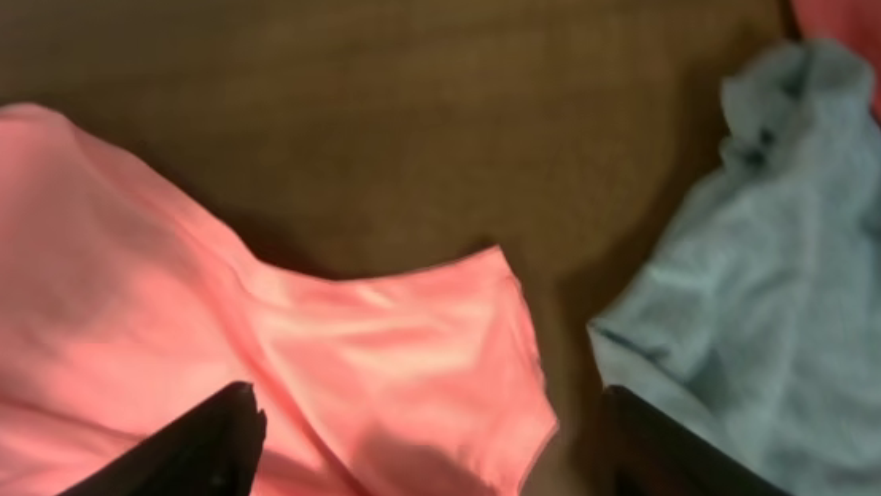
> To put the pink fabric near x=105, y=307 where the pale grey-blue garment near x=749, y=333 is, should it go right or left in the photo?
right
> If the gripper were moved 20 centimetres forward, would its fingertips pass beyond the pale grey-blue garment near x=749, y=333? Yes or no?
yes
